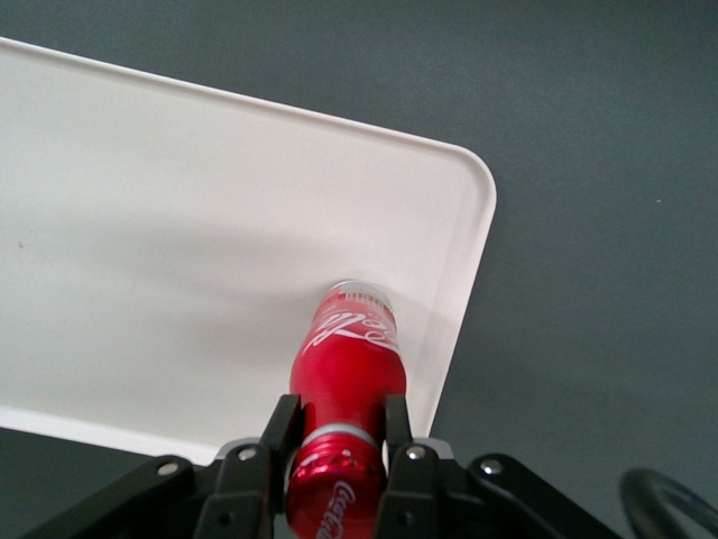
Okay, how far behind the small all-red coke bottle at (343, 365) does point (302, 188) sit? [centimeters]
12.3 centimetres
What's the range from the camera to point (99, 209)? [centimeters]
28.1 centimetres
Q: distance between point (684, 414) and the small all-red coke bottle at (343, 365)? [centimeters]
31.5 centimetres
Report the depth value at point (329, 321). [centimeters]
19.3 centimetres
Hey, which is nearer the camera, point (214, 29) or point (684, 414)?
point (214, 29)
